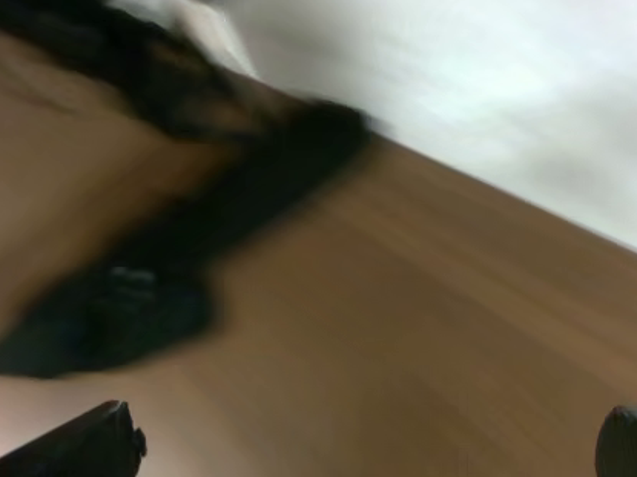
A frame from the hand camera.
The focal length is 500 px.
**Say how far the point at (69, 16) is from the point at (249, 195). [inches] Round it.**
~17 inches

**For this image, is the point at (475, 2) less than 10 inches away from the camera?**
no

**Is it the case that the point at (249, 195) lies farther from the camera than the point at (171, 330)?**
yes

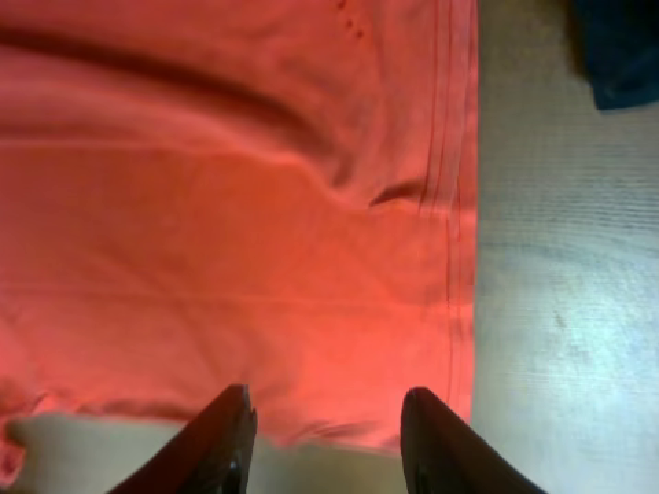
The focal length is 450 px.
**Say how far the point at (94, 159) is from the point at (192, 85). [inches] Round it.**
~3 inches

**For this image, is the point at (10, 89) less than 20 inches away from the camera?**
yes

**Is it the case that the point at (89, 395) lies farther from the camera than the point at (192, 85)?**
yes

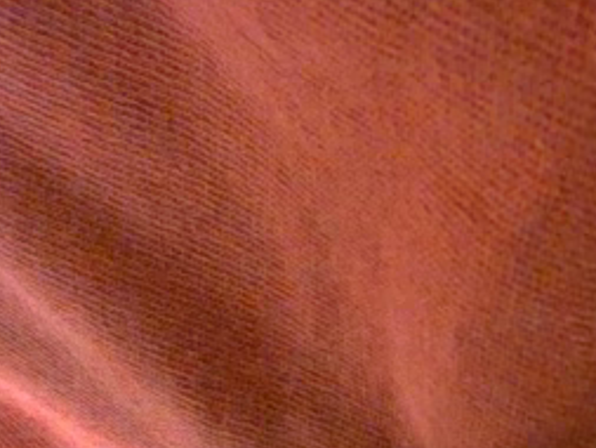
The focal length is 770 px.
**Say how far the point at (462, 279) is from the point at (366, 55). [inches] Round it.**
~1 inch

**For this image, is the point at (236, 437) less than 7.3 inches away from the camera?**
yes

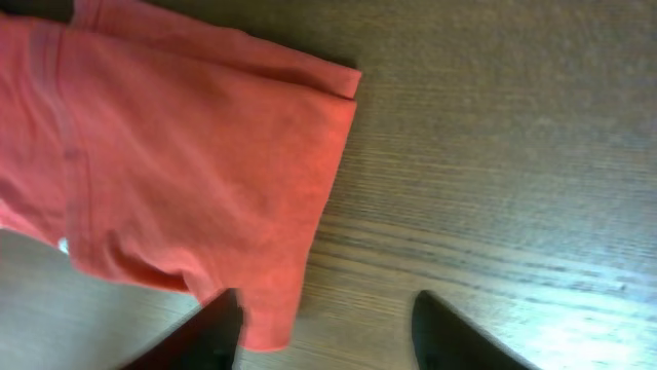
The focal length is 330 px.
**Say how far the point at (44, 258) is from the point at (268, 260). [inches] Round it.**
~10 inches

**For this image, is the point at (185, 158) less than 10 inches away from the camera?**
yes

